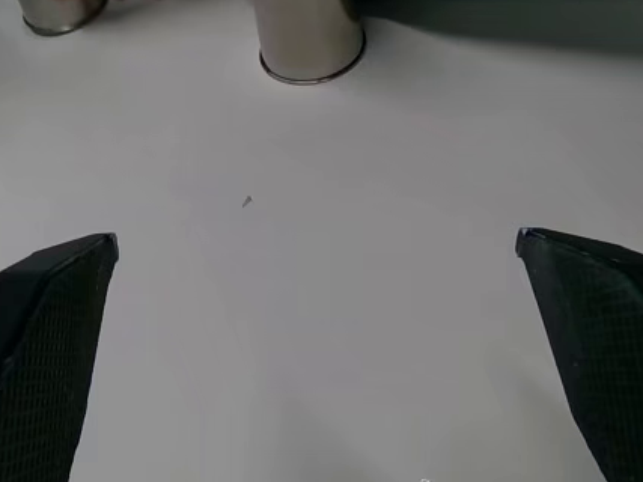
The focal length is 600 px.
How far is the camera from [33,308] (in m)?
0.067

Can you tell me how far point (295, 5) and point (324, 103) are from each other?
5.1 centimetres

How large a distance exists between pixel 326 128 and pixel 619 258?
0.711 ft

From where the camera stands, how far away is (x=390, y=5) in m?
0.331

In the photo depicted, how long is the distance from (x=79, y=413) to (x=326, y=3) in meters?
0.238

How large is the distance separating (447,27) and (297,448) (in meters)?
0.227

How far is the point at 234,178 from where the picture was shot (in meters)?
0.279

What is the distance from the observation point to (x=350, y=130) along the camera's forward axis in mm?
287

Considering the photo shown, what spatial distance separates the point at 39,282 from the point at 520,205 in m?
0.215

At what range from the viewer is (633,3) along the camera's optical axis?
1.000ft

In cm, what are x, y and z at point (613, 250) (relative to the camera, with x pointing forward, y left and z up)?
(9.0, -4.2, -0.1)

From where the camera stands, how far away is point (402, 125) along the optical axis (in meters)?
0.284

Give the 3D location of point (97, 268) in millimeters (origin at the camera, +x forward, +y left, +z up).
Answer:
(91, 35, -4)

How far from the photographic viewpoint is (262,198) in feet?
0.888

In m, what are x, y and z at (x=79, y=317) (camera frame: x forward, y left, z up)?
(0.081, 0.034, -0.011)

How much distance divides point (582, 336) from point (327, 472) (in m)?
0.125

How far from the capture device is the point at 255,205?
26.9 cm

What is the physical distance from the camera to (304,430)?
0.667ft

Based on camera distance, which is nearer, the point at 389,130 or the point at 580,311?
the point at 580,311
